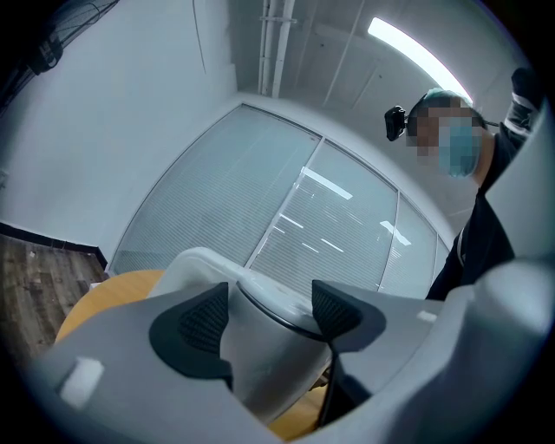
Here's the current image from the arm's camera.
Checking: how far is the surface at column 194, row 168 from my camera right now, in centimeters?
102.4 centimeters
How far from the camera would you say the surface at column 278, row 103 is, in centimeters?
138.2 centimeters
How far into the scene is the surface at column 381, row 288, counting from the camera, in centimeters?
91.7 centimeters
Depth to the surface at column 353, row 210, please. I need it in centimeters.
109.3 centimeters
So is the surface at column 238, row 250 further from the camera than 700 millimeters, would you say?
yes
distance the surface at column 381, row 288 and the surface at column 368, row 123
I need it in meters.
2.342 meters
